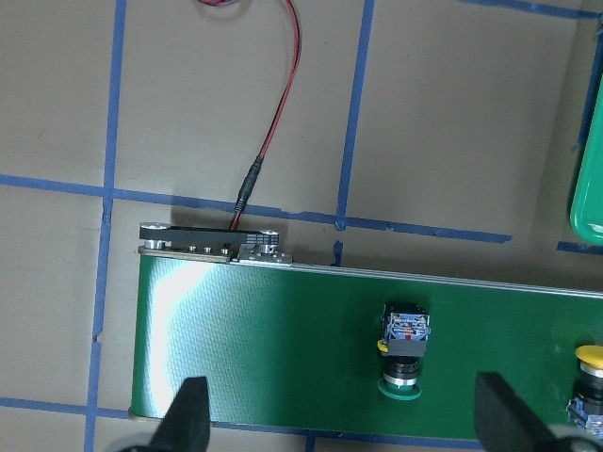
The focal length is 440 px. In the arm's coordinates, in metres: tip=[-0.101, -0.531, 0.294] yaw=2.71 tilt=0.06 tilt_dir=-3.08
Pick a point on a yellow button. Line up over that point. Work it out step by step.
Yellow button: at (589, 353)
Going straight down, the gripper lands at: (306, 271)
Error right in the image ≈ 0.260 m
Error up in the image ≈ -0.083 m
Image right, in the arm's axes = (cos(yaw), sin(yaw)) = (cos(2.71), sin(2.71)) = (-0.908, 0.418)
Image up, in the arm's axes = (-sin(yaw), cos(yaw)) = (-0.418, -0.908)
Move = error right * image right + error up * image up = 0.260 * (-0.908, 0.418) + (-0.083) * (-0.418, -0.908) = (-0.201, 0.184) m
New position = tip + move = (-0.101, -0.531) + (-0.201, 0.184) = (-0.302, -0.347) m
Distance to move = sqrt((-0.201)^2 + 0.184^2) = 0.273 m
Lined up before moving (within 0.02 m)? 0.273 >= 0.02, so no
